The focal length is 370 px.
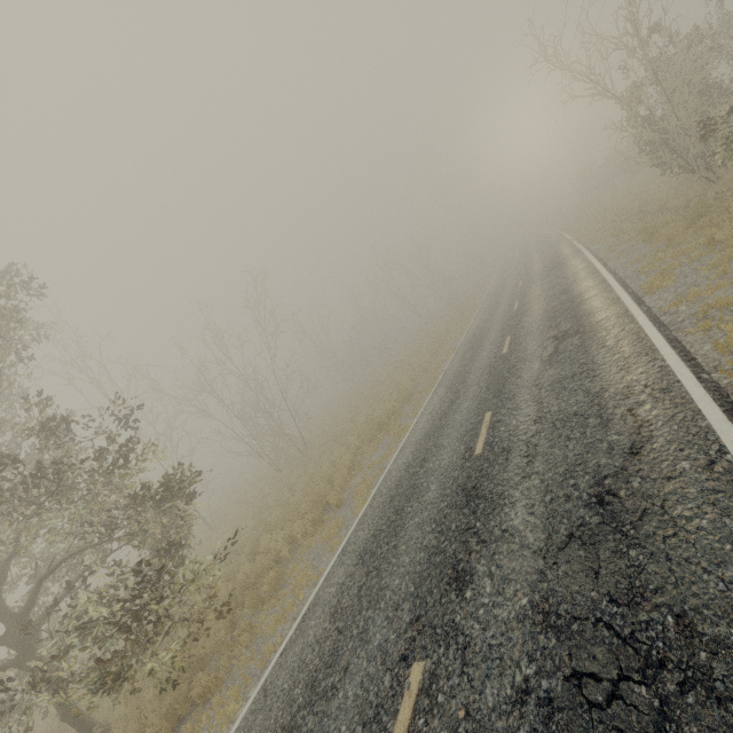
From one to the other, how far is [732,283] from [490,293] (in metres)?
22.9

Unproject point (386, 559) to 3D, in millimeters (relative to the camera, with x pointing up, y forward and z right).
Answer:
(-3454, 6559, 359)

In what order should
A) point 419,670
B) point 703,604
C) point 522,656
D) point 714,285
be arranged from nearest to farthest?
point 703,604
point 522,656
point 419,670
point 714,285

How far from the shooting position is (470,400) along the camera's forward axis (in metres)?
10.7

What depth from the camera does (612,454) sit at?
5051mm

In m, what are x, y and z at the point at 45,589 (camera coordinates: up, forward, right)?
(-7.34, 12.08, -10.59)

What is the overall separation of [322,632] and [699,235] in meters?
13.6

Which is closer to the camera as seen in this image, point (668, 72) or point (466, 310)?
point (668, 72)

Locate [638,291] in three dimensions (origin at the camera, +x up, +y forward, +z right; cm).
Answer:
(201, 981, 728)

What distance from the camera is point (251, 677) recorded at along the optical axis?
6.79 metres

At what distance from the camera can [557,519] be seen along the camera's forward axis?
468 cm

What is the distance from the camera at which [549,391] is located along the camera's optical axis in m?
7.85

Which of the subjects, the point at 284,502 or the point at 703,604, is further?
the point at 284,502

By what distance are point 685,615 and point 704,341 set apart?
501 cm

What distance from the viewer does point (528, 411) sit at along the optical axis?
7.66 metres

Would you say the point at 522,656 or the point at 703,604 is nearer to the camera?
the point at 703,604

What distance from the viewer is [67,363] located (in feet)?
68.8

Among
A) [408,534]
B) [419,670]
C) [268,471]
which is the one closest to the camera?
[419,670]

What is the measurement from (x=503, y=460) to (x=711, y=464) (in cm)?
305

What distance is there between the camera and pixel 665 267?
389 inches

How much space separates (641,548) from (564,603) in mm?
953

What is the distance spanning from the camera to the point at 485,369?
12.4 m
